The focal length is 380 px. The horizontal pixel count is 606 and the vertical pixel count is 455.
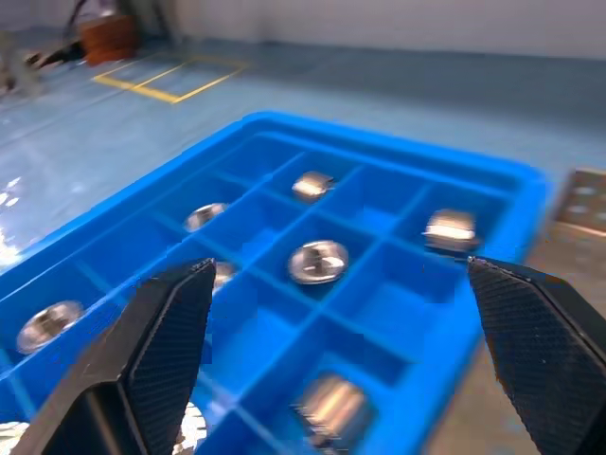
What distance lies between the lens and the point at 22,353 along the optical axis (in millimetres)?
214

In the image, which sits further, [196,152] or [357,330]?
[196,152]

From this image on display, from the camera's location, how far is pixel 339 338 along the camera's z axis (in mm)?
188

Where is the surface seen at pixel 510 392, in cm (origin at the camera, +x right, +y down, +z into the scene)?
(4.7, 3.7, 8.2)

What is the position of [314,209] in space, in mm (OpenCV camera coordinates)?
(11, -11, 235)

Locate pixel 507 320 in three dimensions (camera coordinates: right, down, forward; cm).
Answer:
(4.7, 2.1, 8.4)

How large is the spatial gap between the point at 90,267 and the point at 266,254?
0.12 metres

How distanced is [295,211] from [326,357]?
0.313 ft

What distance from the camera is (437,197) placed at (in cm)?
23.8

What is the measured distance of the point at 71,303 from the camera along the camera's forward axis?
0.23 metres

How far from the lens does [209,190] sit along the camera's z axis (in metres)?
0.29

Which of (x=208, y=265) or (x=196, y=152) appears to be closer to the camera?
(x=208, y=265)

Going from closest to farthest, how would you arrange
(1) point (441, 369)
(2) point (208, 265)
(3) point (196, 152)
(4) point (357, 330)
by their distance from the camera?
1. (2) point (208, 265)
2. (1) point (441, 369)
3. (4) point (357, 330)
4. (3) point (196, 152)

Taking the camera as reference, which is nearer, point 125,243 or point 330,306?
point 330,306

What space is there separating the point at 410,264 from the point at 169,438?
0.17 metres

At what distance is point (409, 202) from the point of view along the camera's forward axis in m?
0.25

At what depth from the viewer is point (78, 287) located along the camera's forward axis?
9.25 inches

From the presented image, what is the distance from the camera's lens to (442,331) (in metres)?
0.14

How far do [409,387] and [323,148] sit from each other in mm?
190

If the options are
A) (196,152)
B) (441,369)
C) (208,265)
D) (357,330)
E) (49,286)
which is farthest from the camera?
(196,152)

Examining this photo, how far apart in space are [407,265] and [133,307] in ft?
0.56

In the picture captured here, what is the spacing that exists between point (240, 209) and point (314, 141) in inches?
3.24

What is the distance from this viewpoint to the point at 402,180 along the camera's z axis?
24.9cm
